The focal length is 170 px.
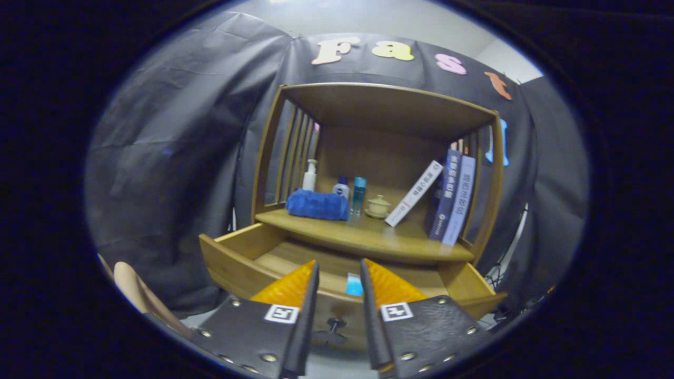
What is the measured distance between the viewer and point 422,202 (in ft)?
1.972

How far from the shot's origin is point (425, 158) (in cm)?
59.4

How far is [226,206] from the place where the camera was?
65.6 centimetres

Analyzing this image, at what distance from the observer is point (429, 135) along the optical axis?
0.527 metres

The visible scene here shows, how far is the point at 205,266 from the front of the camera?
1.781 feet

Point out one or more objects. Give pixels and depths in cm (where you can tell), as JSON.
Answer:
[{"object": "drawer", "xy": [247, 258]}, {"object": "tabletop", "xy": [368, 237], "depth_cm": 37.6}, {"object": "knob", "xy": [334, 325]}]

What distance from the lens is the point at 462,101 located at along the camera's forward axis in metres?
0.252

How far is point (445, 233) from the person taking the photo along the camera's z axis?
36.4cm

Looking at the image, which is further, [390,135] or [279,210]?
[390,135]

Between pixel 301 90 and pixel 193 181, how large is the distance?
1.816 ft

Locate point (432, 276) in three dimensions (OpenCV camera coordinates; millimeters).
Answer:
(255, 256, 384)

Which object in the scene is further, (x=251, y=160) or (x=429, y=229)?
(x=251, y=160)

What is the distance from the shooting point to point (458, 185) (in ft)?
1.130

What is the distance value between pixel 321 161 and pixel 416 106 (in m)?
0.445

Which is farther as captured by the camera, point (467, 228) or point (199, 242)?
point (199, 242)

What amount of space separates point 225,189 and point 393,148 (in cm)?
73.8

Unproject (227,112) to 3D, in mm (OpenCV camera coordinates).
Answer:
(-498, -420, 541)

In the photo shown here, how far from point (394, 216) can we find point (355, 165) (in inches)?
11.36
